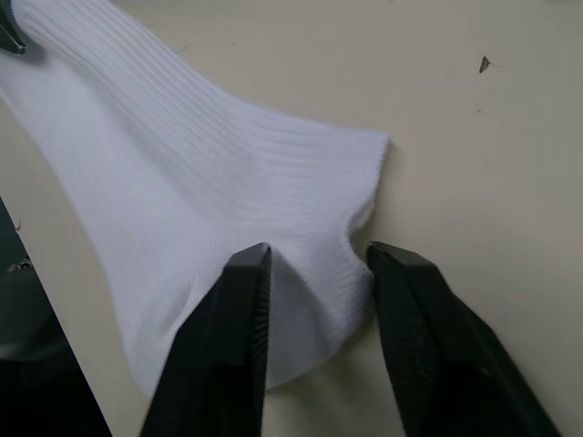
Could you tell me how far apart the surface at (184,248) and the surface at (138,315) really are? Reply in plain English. Straight-line distance, the surface at (184,248) to the surface at (138,315): 0.024 m.
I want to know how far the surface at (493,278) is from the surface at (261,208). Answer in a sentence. Measured point to point, the surface at (493,278) and the surface at (261,208) are 0.068 m apart.
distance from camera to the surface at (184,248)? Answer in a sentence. Seen from the camera, the surface at (184,248) lies at a depth of 0.112 m.
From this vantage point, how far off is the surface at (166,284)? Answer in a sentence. Looking through the camera, the surface at (166,284) is about 0.107 m away.
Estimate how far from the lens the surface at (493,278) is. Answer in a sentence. The surface at (493,278) appears at a camera distance of 0.093 m.
